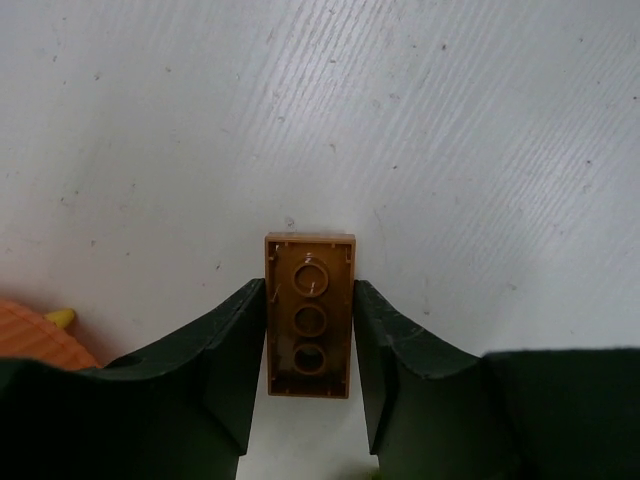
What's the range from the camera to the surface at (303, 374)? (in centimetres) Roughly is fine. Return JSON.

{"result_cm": 15}

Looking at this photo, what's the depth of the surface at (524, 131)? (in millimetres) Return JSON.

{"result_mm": 137}

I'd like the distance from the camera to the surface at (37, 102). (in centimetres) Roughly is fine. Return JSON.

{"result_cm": 15}

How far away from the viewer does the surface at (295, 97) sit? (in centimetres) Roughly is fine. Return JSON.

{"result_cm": 14}

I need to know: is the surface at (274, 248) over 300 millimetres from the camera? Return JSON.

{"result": false}

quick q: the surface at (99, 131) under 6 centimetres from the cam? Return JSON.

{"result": false}

